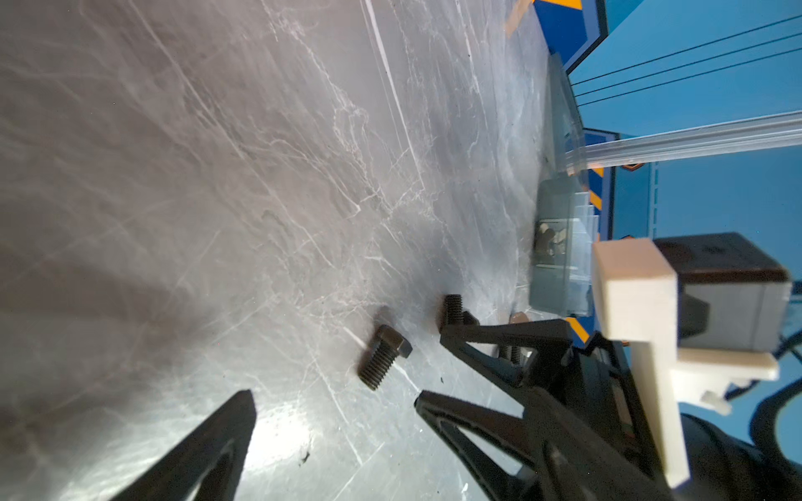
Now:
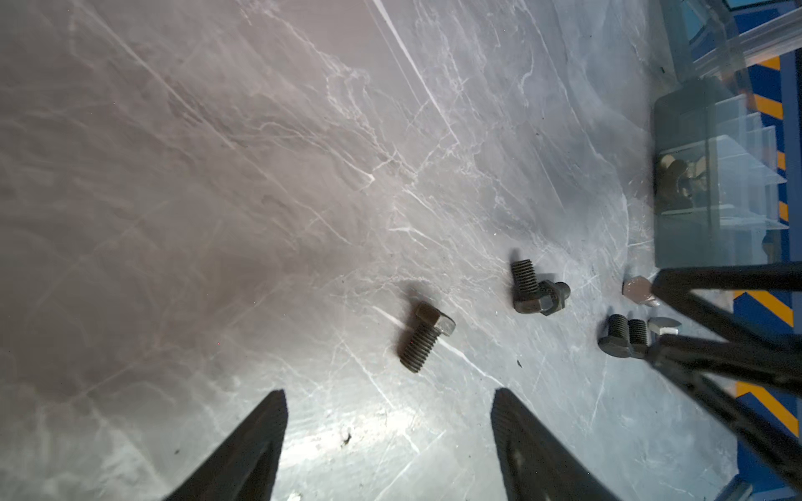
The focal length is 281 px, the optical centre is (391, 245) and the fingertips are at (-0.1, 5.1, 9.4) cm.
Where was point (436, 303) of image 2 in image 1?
[393, 327]
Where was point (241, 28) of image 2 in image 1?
[267, 40]
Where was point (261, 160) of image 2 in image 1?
[267, 175]
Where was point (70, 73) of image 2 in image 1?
[73, 34]
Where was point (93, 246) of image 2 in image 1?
[67, 242]
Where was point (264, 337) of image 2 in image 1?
[244, 355]
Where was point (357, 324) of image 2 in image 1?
[329, 344]
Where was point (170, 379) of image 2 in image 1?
[135, 403]
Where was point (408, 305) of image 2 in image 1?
[372, 328]
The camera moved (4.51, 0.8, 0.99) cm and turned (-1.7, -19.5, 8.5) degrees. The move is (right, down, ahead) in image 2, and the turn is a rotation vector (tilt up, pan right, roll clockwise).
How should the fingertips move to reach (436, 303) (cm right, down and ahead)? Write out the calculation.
Match in image 1: (393, 327)
Lens distortion: small
Without the rotation = (393, 327) rotated by (1.7, 19.5, -8.5) degrees = (505, 315)
Shift in x = 505 - 436 = 69 px
Pixels from centre = 505 - 391 = 114 px
Depth = (focal length × move right - pixels from centre × move ahead) / shift = (281 × 4.51 - 114 × 0.99) / 69 = (1267.31 - 112.86) / 69 = 1154.45 / 69 = 16.7 cm
Right of the camera ≈ 2.7 cm
Down from the camera ≈ 3.3 cm
Offset = (right, down, depth) - fingertips = (2.7, 3.3, 16.7) - (-0.1, 5.1, 9.4) = (2.8, -1.8, 7.3) cm
Between the fingers? no
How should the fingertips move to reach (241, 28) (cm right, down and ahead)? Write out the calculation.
Match in image 1: (267, 40)
Lens distortion: small
Without the rotation = (267, 40) rotated by (1.7, 19.5, -8.5) degrees = (342, 61)
Shift in x = 342 - 241 = 101 px
Pixels from centre = 342 - 391 = -49 px
Depth = (focal length × move right - pixels from centre × move ahead) / shift = (281 × 4.51 - (-49) × 0.99) / 101 = (1267.31 - (-48.51)) / 101 = 1315.82 / 101 = 13.0 cm
Right of the camera ≈ -6.9 cm
Down from the camera ≈ -9.4 cm
Offset = (right, down, depth) - fingertips = (-6.9, -9.4, 13.0) - (-0.1, 5.1, 9.4) = (-6.8, -14.5, 3.6) cm
Between the fingers? no
